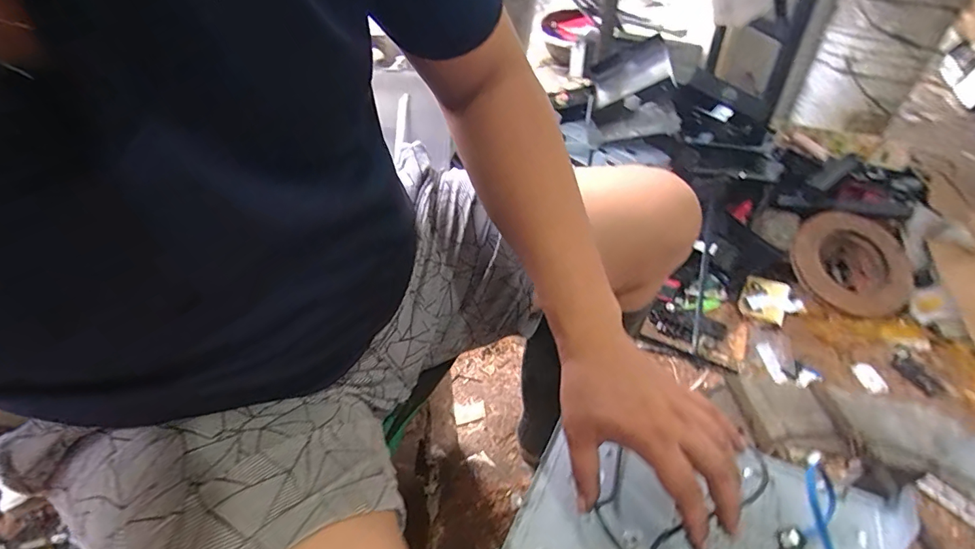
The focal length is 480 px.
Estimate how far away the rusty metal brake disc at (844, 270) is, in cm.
107.7
